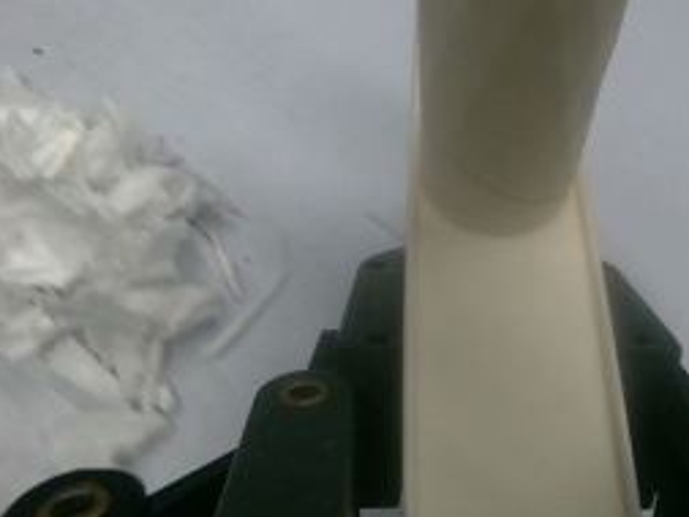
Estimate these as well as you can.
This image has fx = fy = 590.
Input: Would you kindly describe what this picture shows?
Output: A dark gripper is around a smooth cream-coloured object with a rounded upper part, above a pale surface with a pile of crumpled white scraps to the left.
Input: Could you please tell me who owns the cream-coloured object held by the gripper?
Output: Sorry, the photo can't show that.
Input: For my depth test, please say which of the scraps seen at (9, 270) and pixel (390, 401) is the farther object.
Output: Between the scraps seen at (9, 270) and pixel (390, 401), the greater distance from the camera belongs to the scraps seen at (9, 270).
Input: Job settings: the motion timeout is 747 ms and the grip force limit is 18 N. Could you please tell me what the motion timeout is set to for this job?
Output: It is 747 ms.
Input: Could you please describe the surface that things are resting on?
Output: A plain, pale surface.
